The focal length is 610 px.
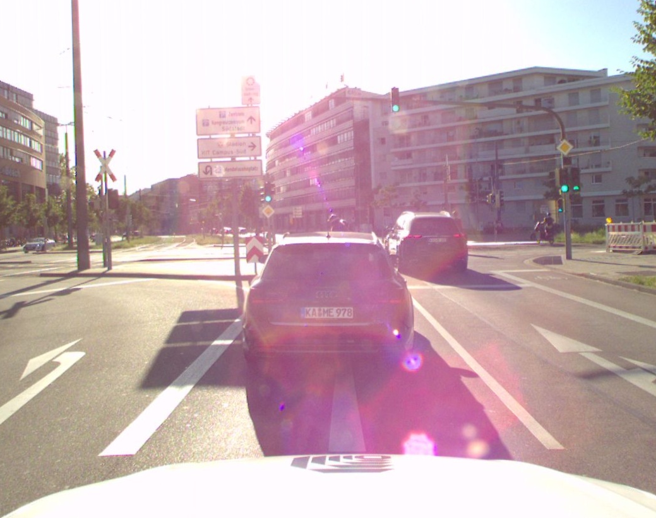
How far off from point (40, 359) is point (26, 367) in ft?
1.41

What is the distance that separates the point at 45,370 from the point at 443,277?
11188 mm

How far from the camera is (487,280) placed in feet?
50.5

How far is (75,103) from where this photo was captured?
23.8 meters

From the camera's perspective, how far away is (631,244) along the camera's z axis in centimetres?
2174

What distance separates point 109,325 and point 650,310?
8915 millimetres

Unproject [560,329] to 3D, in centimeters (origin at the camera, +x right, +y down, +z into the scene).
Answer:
(324, 95, 857)

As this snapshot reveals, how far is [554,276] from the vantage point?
1578 centimetres

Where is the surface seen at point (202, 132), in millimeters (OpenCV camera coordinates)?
(-3836, -3841, 18586)

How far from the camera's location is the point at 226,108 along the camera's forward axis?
60.9ft

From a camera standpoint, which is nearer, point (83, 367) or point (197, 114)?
point (83, 367)

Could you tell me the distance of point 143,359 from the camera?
7.23 m

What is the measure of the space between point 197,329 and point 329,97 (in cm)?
1305

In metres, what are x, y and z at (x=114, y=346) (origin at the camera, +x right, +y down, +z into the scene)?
(-2.86, 1.13, 8.30)

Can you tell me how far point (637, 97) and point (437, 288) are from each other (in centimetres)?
563

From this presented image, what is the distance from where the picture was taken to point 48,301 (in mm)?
13933

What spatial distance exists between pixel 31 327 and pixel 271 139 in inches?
414

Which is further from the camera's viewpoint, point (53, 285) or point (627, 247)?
point (627, 247)

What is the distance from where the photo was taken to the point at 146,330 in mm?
9329

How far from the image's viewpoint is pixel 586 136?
255ft

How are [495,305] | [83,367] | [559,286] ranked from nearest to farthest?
1. [83,367]
2. [495,305]
3. [559,286]

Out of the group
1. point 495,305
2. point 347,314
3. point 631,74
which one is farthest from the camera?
point 631,74

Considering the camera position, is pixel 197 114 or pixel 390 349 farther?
pixel 197 114
